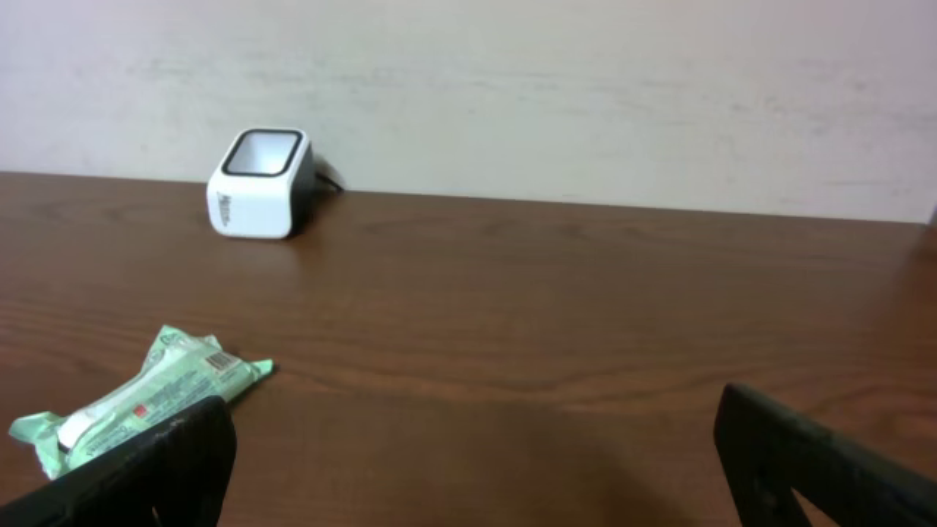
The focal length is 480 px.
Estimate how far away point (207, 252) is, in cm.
47.4
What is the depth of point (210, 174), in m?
0.62
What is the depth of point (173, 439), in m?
0.08
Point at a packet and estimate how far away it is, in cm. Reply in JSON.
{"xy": [139, 403], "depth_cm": 27.0}
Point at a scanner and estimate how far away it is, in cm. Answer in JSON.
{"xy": [259, 183], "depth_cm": 47.4}
